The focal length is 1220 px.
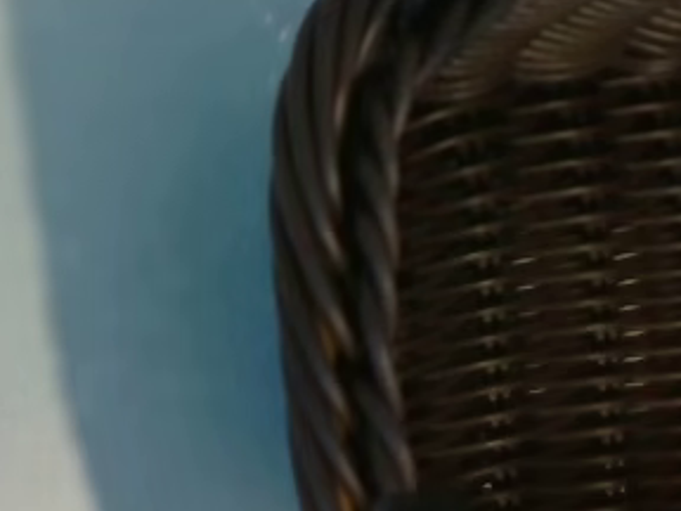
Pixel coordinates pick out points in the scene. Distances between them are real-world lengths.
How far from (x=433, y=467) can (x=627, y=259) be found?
54 millimetres

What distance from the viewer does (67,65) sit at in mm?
204

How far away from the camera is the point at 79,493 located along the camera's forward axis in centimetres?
23.0

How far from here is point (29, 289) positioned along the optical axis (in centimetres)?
21.4

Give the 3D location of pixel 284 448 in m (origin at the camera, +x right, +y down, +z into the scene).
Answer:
(-0.011, 0.037, 0.242)

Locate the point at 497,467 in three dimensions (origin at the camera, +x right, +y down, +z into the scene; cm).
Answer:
(3.0, 4.0, 24.1)

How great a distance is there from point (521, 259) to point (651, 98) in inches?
1.47

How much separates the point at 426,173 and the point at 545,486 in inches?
2.69

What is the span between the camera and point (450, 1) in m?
0.18

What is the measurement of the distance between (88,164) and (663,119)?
0.10m

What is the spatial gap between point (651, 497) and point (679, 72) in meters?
0.09

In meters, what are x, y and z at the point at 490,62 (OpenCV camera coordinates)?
(0.026, -0.033, 0.211)

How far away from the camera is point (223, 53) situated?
21.2 cm

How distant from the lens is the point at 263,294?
0.754ft

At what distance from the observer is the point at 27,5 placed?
19.9 cm

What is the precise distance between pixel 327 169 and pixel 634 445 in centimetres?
10.4

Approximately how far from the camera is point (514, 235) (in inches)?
9.00

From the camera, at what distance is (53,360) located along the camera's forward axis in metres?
0.22
